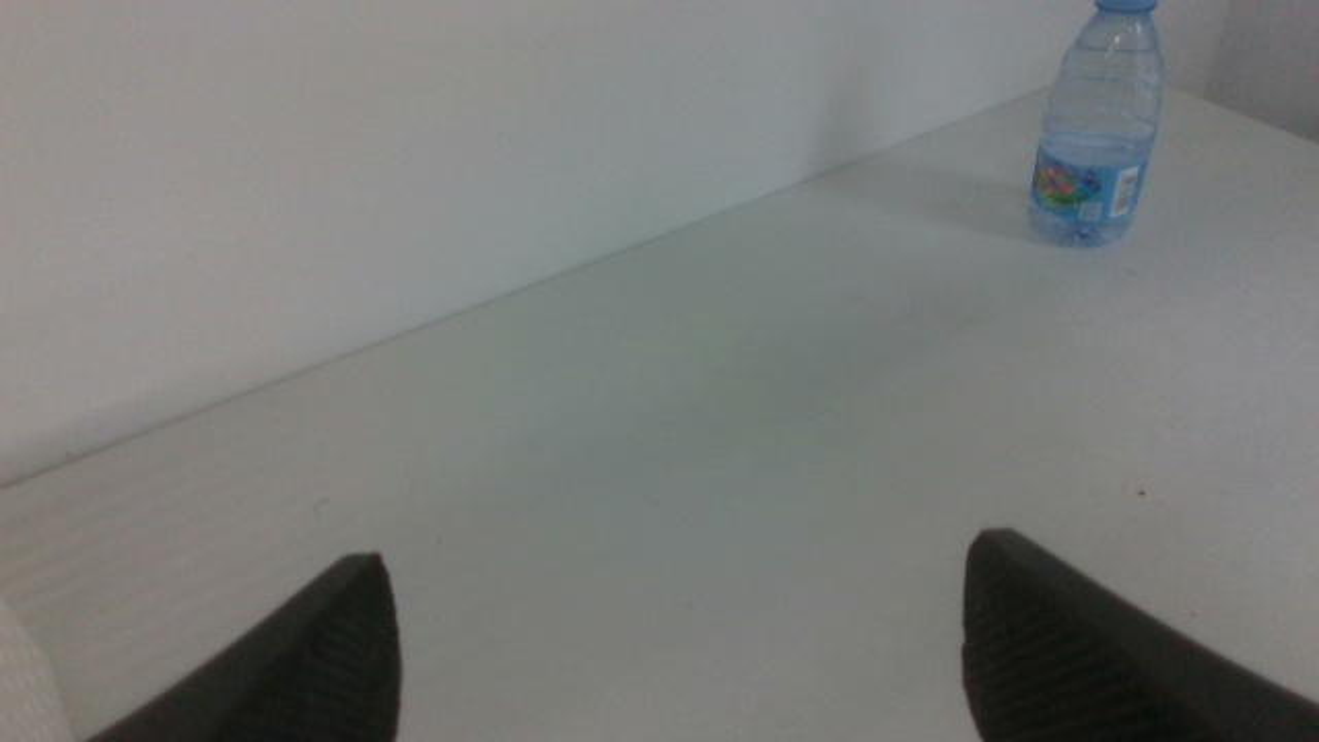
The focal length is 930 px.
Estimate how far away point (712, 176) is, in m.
0.657
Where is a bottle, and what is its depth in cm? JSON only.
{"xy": [1091, 135], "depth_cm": 54.9}
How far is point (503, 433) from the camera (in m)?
0.522
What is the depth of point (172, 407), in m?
0.561
